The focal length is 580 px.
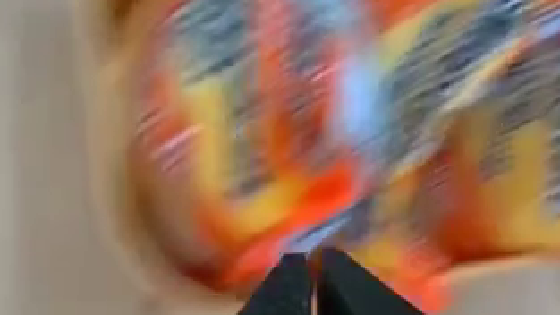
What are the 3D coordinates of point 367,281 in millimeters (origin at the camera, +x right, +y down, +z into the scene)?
(13, 19, 89)

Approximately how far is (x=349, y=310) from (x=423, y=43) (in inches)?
4.97

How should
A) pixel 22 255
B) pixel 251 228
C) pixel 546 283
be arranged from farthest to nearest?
pixel 546 283 → pixel 22 255 → pixel 251 228

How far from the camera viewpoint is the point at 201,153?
0.533 ft

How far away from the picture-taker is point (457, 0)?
0.190 m

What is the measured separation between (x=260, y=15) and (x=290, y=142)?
0.126ft

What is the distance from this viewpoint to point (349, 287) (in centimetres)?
8.7

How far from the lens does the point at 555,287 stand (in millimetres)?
268

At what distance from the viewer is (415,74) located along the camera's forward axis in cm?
18.2

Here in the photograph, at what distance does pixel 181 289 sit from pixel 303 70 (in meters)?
0.105

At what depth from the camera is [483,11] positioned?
0.607ft

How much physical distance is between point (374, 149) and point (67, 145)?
0.422ft

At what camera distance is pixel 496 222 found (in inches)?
7.30

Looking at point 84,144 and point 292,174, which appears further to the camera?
point 84,144

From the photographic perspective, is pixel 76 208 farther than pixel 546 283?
No

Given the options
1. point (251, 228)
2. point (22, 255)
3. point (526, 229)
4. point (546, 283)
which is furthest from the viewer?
point (546, 283)

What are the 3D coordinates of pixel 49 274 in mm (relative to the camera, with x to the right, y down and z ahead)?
(-87, 44, 212)

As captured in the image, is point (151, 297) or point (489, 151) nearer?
point (489, 151)

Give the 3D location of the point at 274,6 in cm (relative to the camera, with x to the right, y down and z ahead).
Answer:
(-0.2, -4.3, 17.1)

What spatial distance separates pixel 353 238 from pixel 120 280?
102 millimetres

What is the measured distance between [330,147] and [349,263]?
0.225 ft

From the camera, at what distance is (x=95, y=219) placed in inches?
8.81

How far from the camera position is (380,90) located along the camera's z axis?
17.5 cm
